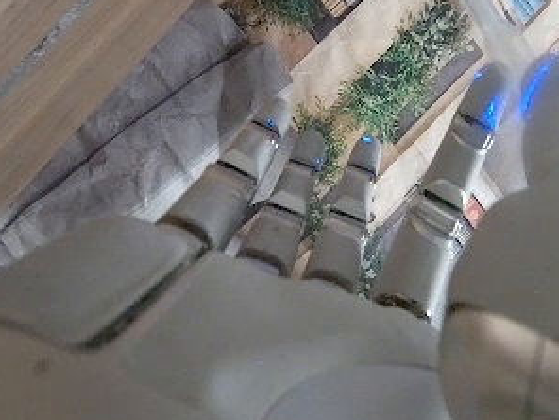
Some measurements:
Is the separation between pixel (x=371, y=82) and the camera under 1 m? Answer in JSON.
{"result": true}

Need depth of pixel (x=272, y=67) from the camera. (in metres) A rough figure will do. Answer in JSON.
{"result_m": 0.60}

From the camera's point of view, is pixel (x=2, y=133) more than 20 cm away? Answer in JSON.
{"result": true}

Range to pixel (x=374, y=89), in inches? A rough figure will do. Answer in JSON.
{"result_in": 25}

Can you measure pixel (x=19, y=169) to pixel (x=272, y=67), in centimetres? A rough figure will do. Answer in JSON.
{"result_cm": 32}

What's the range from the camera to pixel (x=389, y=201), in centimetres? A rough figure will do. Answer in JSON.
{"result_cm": 66}

